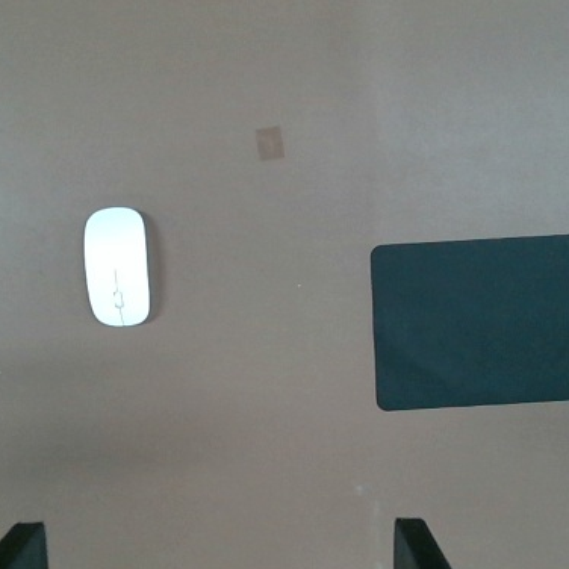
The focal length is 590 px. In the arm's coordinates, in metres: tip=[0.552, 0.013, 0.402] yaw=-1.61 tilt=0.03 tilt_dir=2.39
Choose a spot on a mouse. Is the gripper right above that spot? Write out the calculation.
Mouse: at (115, 241)
Going straight down, the gripper lands at: (259, 325)
Error right in the image ≈ -0.133 m
Error up in the image ≈ 0.085 m
Image right, in the arm's axes = (cos(yaw), sin(yaw)) = (cos(-1.61), sin(-1.61)) = (-0.039, -0.999)
Image up, in the arm's axes = (-sin(yaw), cos(yaw)) = (0.999, -0.039)
Move = error right * image right + error up * image up = -0.133 * (-0.039, -0.999) + 0.085 * (0.999, -0.039) = (0.090, 0.130) m
New position = tip + move = (0.552, 0.013) + (0.090, 0.130) = (0.642, 0.143) m
Distance to move = sqrt(0.090^2 + 0.130^2) = 0.158 m
Lined up (within 0.02 m)? 0.158 >= 0.02, so no
